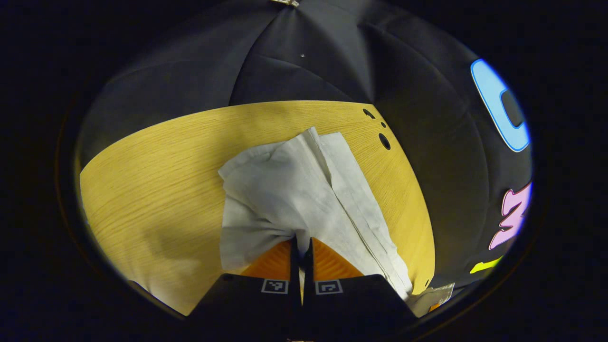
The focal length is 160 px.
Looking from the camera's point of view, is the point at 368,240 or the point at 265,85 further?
the point at 265,85

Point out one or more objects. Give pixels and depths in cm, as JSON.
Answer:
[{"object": "cuff", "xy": [256, 237], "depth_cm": 11.6}]

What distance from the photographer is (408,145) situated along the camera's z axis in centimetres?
39.7

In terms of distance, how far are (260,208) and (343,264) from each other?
84 millimetres

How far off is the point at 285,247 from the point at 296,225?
0.087 ft

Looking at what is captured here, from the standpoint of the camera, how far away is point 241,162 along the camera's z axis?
13.7 centimetres

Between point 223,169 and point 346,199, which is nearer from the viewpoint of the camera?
point 223,169

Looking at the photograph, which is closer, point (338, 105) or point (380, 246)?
point (380, 246)

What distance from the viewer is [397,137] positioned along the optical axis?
424 mm

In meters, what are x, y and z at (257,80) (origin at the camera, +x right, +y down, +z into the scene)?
(-0.128, -0.295, 0.336)

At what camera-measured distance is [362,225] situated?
7.26 inches

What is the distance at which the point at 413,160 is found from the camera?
406 millimetres

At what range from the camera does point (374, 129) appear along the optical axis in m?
0.350

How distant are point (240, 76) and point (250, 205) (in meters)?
0.401

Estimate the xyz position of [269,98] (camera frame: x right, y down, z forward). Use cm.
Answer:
(-9.9, -25.2, 38.8)

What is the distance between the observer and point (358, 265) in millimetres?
151

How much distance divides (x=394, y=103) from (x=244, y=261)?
535mm

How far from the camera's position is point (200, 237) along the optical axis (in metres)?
0.096
